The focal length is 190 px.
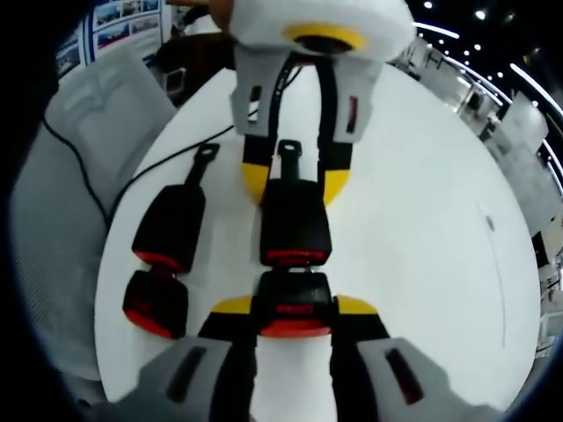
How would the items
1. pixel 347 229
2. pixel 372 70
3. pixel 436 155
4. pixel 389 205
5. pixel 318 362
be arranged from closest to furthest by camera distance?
pixel 372 70 < pixel 318 362 < pixel 347 229 < pixel 389 205 < pixel 436 155

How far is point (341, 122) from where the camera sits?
11.1 cm

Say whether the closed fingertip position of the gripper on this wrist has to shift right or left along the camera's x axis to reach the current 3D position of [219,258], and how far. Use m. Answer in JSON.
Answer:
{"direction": "left", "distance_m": 0.060}

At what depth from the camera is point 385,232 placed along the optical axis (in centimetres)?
16.9

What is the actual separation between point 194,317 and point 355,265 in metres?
0.140

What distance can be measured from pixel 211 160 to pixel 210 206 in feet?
0.205

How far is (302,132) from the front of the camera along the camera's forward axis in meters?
0.239

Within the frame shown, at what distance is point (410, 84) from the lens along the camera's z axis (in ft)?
2.086

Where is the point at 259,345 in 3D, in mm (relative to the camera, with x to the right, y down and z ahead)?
(-20, 95, 112)

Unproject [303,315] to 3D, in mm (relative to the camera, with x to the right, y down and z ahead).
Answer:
(9, 61, 102)

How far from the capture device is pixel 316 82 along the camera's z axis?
0.367 meters

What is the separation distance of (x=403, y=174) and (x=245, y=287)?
0.783ft

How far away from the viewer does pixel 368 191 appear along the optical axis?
195 mm

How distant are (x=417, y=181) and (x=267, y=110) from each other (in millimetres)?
229

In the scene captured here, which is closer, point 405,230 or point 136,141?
point 405,230

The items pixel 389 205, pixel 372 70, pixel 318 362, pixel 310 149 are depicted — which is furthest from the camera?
pixel 310 149

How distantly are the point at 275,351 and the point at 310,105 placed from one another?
13.75 inches

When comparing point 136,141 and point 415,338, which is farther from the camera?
point 136,141

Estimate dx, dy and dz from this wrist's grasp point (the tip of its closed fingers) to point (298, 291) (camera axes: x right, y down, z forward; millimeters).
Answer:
(3, -12, -11)

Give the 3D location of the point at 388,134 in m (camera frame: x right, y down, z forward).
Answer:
(0.176, -0.140, 0.270)

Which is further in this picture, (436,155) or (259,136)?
(436,155)

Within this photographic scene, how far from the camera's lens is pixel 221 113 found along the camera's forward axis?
0.254m

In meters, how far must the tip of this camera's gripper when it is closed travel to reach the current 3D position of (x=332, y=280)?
0.037

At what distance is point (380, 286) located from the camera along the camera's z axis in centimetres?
14.1

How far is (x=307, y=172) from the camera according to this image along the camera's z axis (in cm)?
19.9

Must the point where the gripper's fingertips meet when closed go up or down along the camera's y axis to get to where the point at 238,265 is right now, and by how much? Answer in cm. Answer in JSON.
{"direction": "up", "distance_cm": 2.1}

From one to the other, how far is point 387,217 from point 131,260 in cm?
26.5
